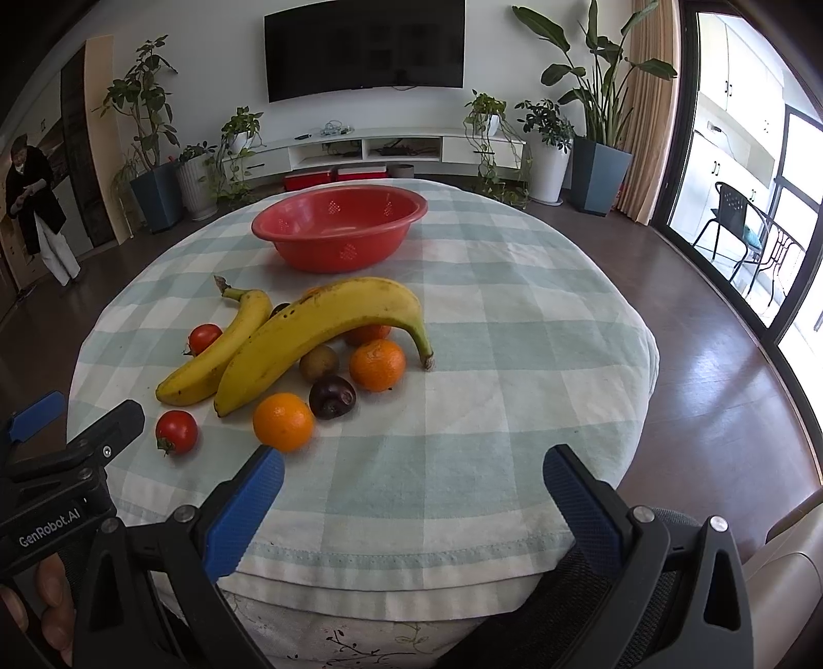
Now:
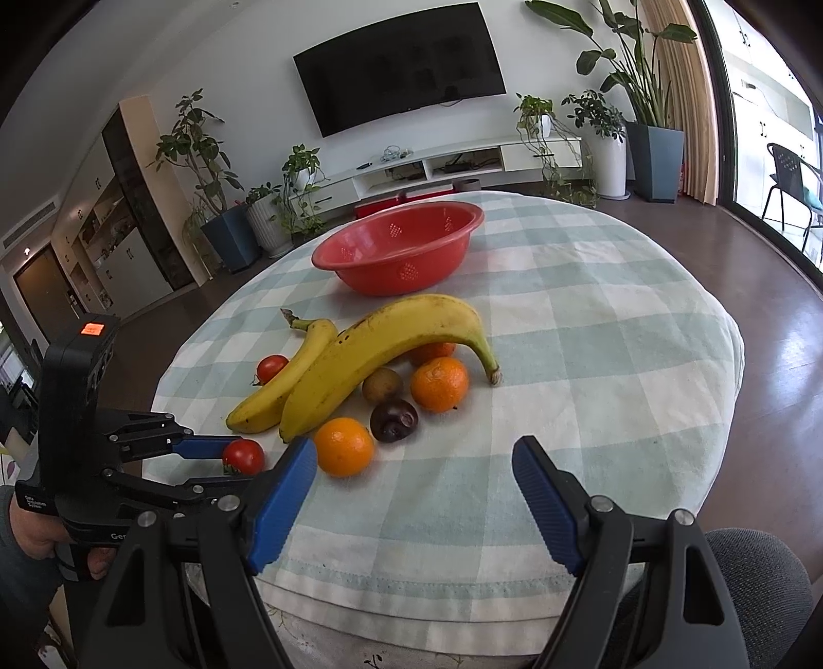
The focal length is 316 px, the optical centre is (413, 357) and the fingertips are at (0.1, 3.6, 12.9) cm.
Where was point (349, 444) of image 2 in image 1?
[292, 419]
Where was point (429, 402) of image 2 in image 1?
[367, 381]
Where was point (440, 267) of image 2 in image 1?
[378, 251]
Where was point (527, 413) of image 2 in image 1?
[457, 397]
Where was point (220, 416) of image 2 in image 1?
[147, 386]
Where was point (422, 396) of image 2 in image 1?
[361, 375]
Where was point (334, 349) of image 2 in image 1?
[277, 323]
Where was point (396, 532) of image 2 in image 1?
[339, 507]
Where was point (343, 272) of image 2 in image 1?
[281, 244]
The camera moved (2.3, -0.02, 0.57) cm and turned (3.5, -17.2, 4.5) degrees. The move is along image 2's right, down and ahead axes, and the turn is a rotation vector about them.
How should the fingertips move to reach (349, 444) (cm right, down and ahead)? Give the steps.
Match in image 1: (292, 419)
Lens distortion: too large to triangulate
Estimated depth ≈ 17.3 cm
Right of the camera ≈ -3.6 cm
Down from the camera ≈ 4.9 cm
Offset = (right, down, depth) - fingertips = (-3.6, 4.9, 17.3) - (0.1, 3.6, 12.9) = (-3.7, 1.3, 4.4) cm
Between the fingers? no
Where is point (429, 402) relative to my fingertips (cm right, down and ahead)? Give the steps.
Match in image 1: (367, 381)
Lens distortion: small
Without the rotation = (367, 381) rotated by (-3.5, 17.2, -4.5) degrees = (465, 401)
Parallax in x = 465 - 429 = 36 px
Pixels from centre = 465 - 413 = 52 px
Depth = (focal length · move right - pixels from centre · move ahead) / parallax = (316 · 2.3 - 52 · 0.57) / 36 = (726.8 - 29.64) / 36 = 697.16 / 36 = 19.4 cm
Right of the camera = (x - centre x) · depth / focal length = (429 - 413) · 19.4 / 316 = 1.0 cm
Down from the camera = (y - centre y) · depth / focal length = (402 - 357) · 19.4 / 316 = 2.8 cm
Offset = (right, down, depth) - fingertips = (1.0, 2.8, 19.4) - (0.1, 3.6, 12.9) = (0.9, -0.8, 6.5) cm
Between the fingers? no
